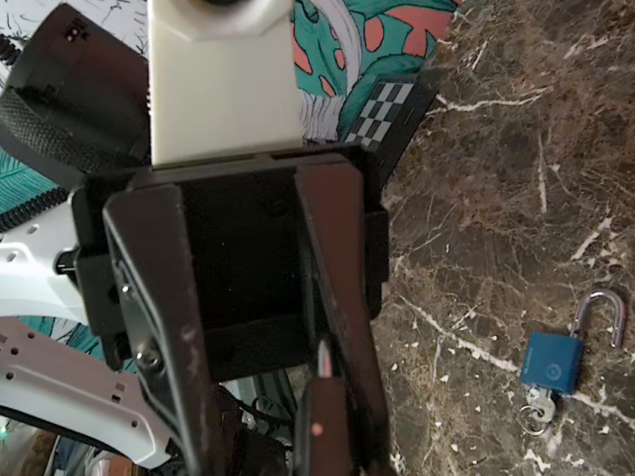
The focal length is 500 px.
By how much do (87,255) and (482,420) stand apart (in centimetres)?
33.0

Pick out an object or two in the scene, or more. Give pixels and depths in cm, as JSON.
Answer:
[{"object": "key", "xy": [537, 413], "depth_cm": 34.6}]

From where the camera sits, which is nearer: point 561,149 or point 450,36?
point 561,149

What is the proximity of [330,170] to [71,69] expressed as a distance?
12.4cm

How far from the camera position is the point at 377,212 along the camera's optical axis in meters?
0.175

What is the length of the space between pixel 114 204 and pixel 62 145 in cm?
9.5

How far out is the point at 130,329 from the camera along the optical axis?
0.159 m

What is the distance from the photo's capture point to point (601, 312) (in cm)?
34.4

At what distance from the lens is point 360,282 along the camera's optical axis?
0.119 meters

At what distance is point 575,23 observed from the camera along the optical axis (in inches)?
19.27

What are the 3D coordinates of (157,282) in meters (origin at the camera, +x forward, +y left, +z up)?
(0.117, 0.037, -0.009)

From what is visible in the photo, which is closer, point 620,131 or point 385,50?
point 620,131

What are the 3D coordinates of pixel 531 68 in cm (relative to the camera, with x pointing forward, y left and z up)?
(51.8, -22.7, 16.8)

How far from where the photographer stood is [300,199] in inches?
5.58

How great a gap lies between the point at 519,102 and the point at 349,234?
450 mm

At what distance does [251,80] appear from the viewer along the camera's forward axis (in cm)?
14.7

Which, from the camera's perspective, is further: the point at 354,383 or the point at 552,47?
the point at 552,47

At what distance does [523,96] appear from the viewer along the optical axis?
50.8 cm
